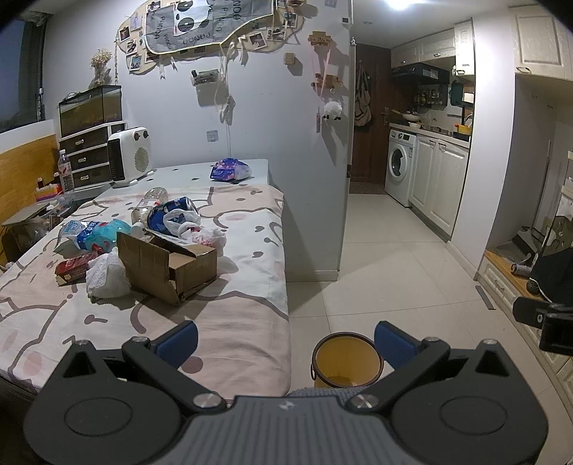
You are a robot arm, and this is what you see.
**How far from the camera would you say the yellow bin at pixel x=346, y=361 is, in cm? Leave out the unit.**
100

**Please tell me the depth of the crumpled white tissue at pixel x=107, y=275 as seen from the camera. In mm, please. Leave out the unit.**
330

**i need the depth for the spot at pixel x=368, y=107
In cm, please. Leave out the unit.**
287

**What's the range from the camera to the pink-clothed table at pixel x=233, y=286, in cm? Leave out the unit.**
37

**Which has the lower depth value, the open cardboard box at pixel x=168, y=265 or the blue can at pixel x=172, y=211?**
open cardboard box

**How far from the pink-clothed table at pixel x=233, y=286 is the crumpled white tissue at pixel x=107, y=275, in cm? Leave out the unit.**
19

